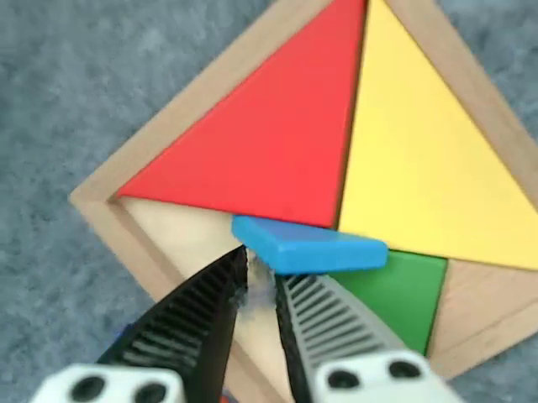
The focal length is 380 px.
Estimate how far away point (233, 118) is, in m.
0.114
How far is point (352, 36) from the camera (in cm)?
10.5
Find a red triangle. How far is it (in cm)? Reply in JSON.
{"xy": [264, 155], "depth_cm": 11.5}
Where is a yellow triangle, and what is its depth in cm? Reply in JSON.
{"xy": [430, 191], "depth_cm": 11.0}
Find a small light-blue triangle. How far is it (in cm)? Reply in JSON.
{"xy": [292, 248], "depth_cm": 10.0}
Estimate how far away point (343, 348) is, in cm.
8.2
